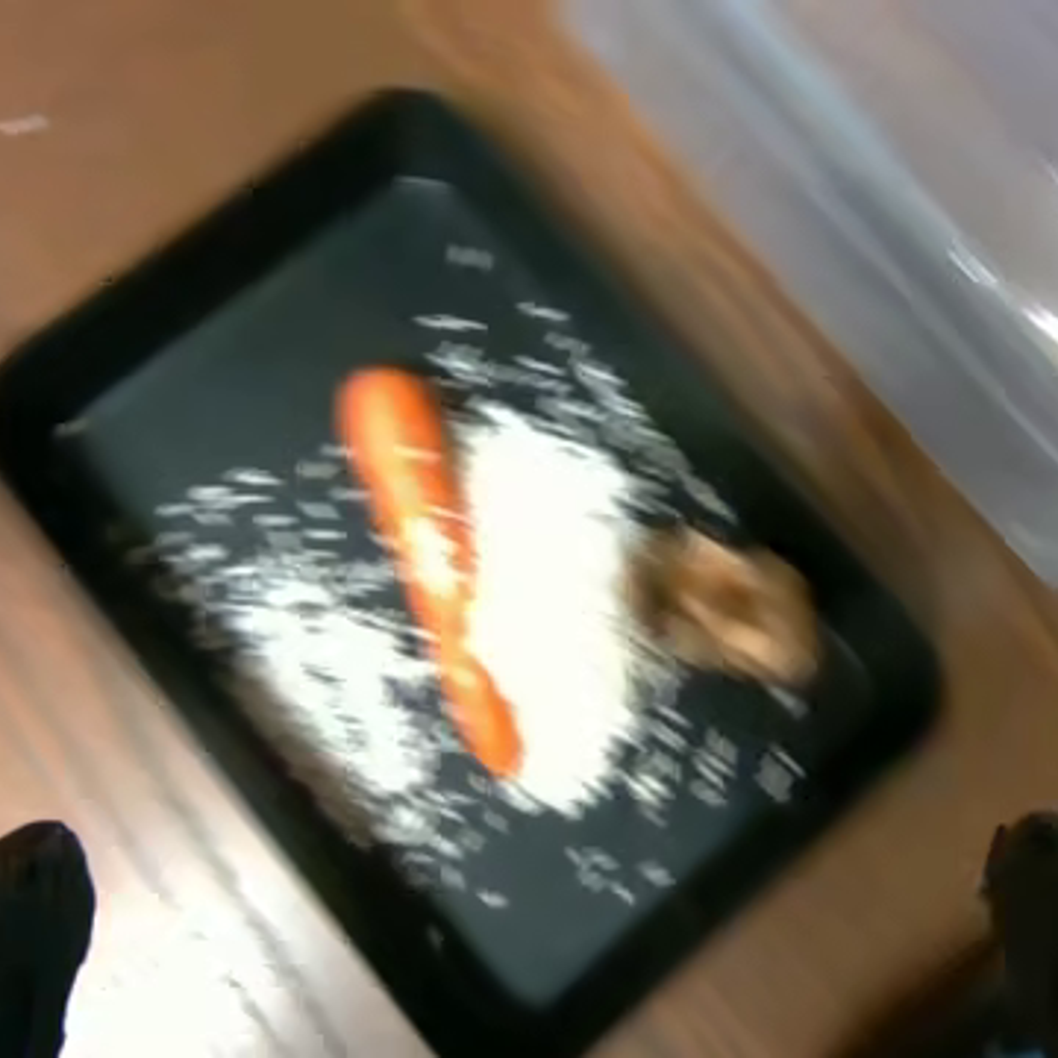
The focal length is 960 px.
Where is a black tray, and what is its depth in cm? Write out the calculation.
Location: (395, 239)
Opposite edges: (194, 227), (730, 909)
Span in pixels = √((730 - 194)² + (909 - 227)²) = 867 px
Actual span ≈ 28.0 cm
Depth = focal length × actual span / span in pixels = 960 × 28.0 / 867 = 31.0 cm
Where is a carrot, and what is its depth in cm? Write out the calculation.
Location: (389, 412)
Opposite edges: (371, 367), (507, 774)
Span in pixels = √((507 - 371)² + (774 - 367)²) = 429 px
Actual span ≈ 13.7 cm
Depth = focal length × actual span / span in pixels = 960 × 13.7 / 429 = 30.7 cm
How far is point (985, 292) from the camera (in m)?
0.348
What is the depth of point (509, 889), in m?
0.305
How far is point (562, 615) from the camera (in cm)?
30.9
